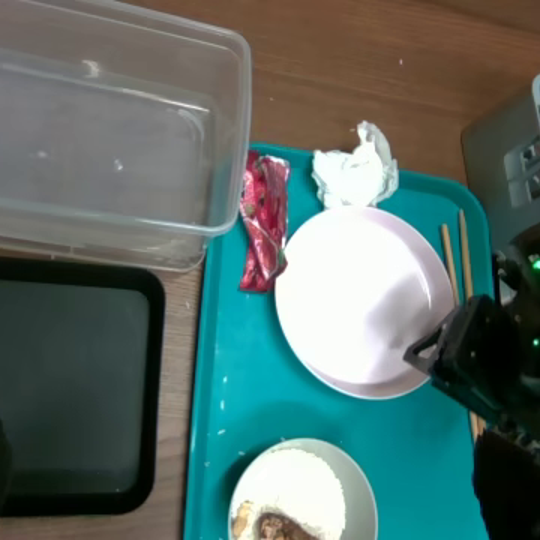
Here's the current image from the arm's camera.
Laying a cloth over one half of the frame, right or left, which half leaves the bowl at [365, 293] uncovered?
[A] left
[B] right
Answer: [A] left
To get the bowl at [365, 293] out of the picture by the shortest sideways route, do I slide it right or left?
[A] left
[B] right
Answer: [B] right
